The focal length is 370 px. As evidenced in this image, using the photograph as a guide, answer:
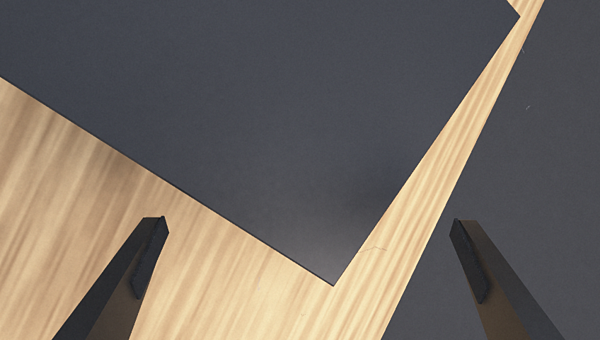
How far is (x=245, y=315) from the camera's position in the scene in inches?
6.94

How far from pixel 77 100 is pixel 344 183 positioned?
0.305 feet

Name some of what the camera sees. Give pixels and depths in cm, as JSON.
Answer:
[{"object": "box", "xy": [262, 99], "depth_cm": 12.8}]

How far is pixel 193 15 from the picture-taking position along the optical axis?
0.388ft

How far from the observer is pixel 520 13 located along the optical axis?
0.638 feet

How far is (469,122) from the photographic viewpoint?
0.641 ft

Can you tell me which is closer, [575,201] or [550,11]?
[550,11]

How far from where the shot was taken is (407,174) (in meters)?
0.148

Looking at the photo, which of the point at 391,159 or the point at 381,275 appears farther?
the point at 381,275

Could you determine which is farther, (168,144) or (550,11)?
(550,11)

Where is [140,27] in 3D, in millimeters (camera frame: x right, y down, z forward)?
(-49, -44, 115)

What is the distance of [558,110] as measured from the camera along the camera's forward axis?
8.35 inches

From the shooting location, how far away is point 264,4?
0.406ft

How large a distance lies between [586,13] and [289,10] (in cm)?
18.6

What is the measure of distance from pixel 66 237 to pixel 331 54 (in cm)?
12.7

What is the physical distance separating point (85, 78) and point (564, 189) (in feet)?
0.826

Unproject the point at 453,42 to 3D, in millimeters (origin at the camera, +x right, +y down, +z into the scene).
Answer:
(60, -50, 145)

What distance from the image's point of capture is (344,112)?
0.137 meters
